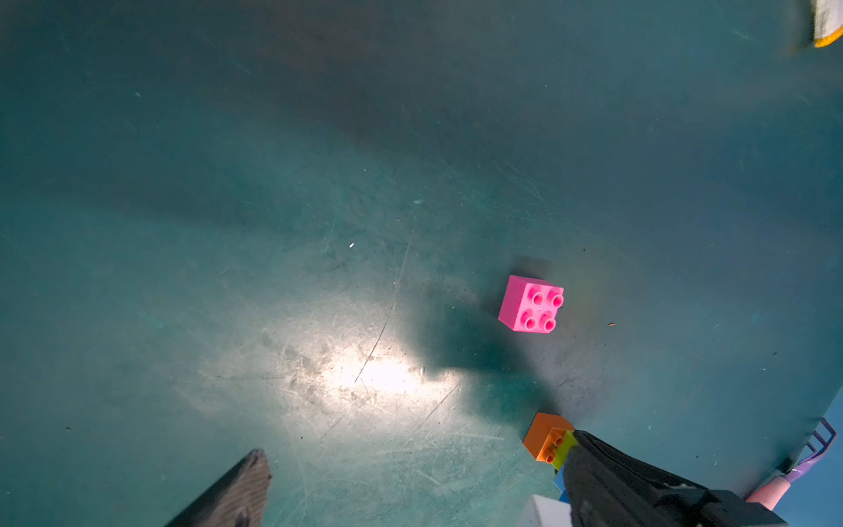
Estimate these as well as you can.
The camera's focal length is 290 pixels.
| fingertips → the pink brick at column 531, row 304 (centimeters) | 13 |
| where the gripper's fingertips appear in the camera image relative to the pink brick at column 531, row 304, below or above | below |
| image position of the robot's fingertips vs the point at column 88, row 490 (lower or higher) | higher |
